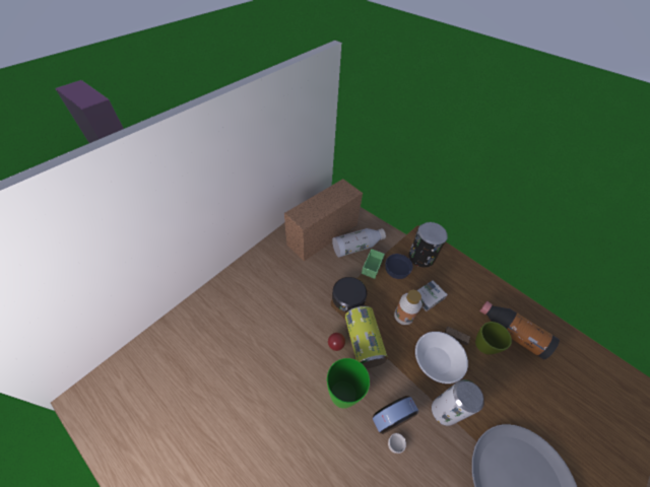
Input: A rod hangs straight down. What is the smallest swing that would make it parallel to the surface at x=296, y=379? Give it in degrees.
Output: 90
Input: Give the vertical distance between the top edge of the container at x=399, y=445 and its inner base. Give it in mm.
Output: 14
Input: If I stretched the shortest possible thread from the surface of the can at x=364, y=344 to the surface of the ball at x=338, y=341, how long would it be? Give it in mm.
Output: 12
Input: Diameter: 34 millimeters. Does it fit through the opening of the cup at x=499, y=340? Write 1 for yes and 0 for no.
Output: 1
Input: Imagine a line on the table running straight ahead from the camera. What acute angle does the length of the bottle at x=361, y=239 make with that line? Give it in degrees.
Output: 66
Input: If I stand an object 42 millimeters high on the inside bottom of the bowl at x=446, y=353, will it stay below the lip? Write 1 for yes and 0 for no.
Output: 0
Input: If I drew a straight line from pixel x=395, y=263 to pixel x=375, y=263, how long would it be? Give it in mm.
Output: 56
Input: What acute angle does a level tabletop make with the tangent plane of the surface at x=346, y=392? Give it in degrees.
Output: 0
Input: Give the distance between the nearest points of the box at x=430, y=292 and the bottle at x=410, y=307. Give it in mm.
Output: 29
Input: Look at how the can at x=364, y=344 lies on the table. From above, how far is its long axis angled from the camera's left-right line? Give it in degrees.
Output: 79
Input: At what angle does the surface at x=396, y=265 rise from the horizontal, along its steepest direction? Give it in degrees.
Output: 0
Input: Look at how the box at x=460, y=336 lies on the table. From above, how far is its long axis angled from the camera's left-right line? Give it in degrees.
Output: 27
